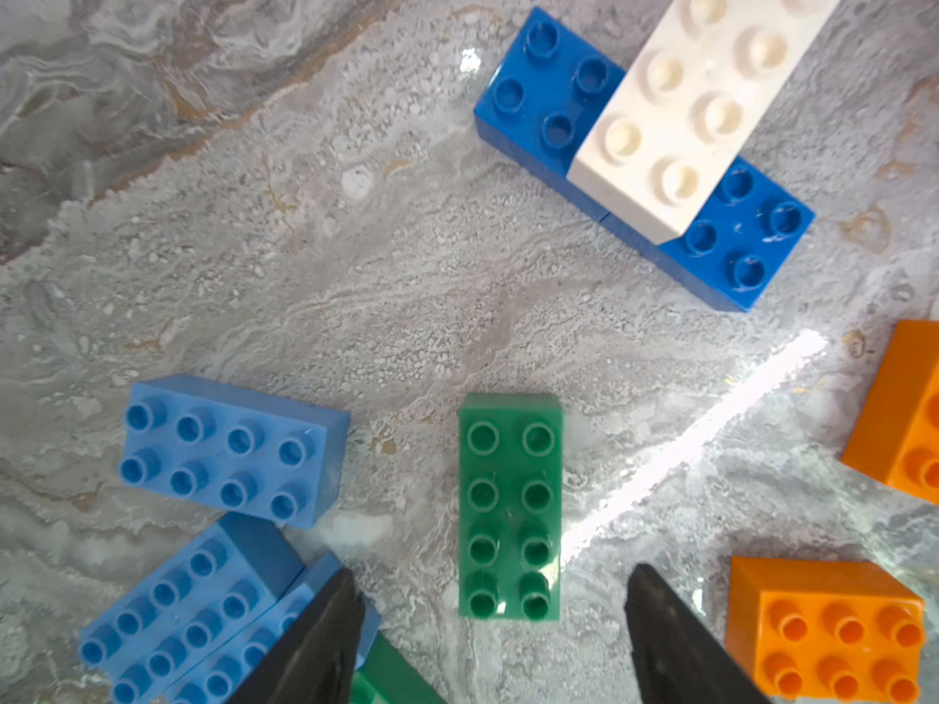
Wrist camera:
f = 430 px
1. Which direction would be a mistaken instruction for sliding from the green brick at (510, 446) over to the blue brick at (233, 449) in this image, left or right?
Right
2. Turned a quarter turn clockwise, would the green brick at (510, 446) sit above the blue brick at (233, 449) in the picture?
No
